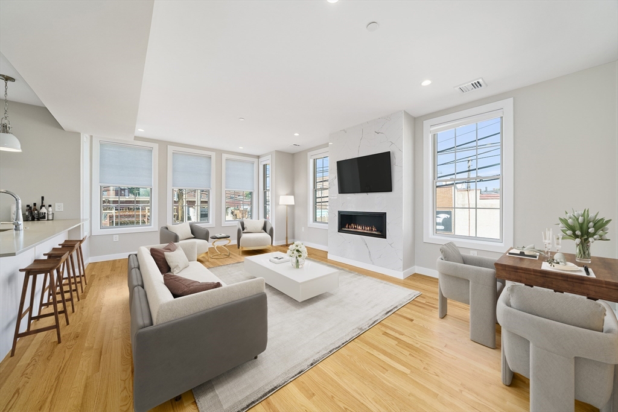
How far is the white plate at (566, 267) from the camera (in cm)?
170.5
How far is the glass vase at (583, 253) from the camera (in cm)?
189.6
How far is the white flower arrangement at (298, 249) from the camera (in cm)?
319.1
